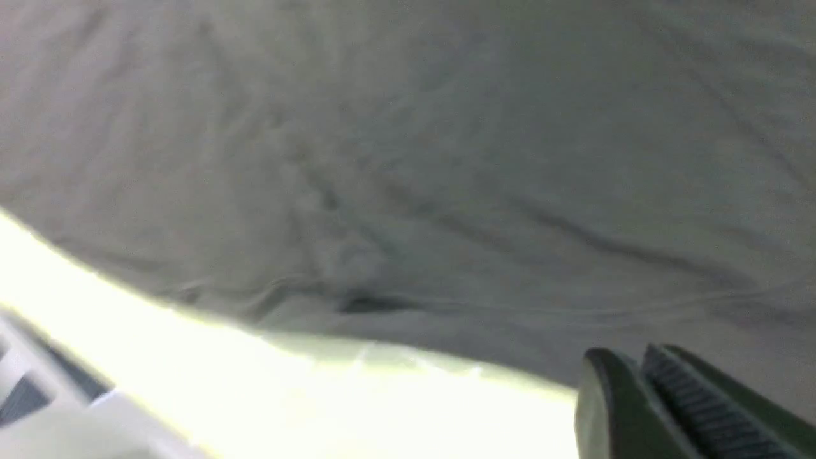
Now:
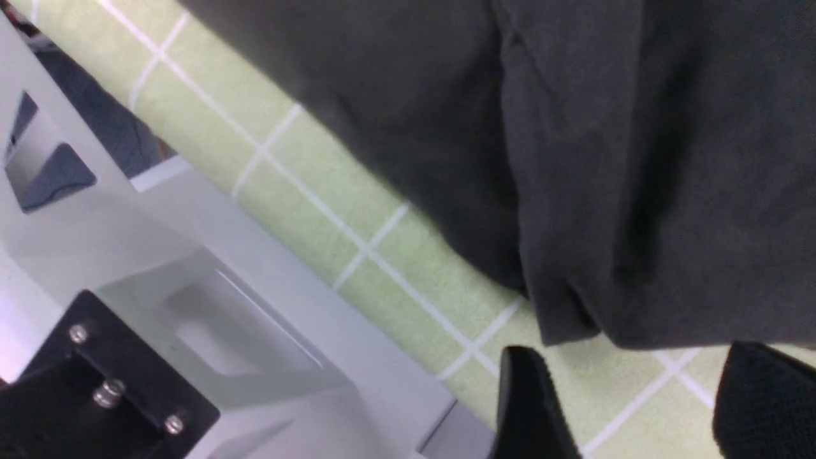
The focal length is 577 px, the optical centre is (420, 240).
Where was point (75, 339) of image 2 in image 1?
out of view
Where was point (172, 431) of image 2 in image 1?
out of view
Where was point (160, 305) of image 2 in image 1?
out of view
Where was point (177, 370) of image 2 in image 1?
out of view
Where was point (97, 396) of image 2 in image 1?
out of view
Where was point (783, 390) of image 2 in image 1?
on the gripper
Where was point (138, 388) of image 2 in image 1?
out of view
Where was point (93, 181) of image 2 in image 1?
[48, 398]
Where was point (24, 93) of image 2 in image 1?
out of view
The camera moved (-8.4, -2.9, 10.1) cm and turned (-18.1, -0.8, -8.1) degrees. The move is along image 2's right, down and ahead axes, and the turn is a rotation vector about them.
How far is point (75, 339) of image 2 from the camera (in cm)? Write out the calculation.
Match in image 1: out of view, so can't triangulate
Depth by eye ≈ 22.5 cm
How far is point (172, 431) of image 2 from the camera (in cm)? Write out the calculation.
Match in image 1: out of view, so can't triangulate
Depth by eye ≈ 22.6 cm
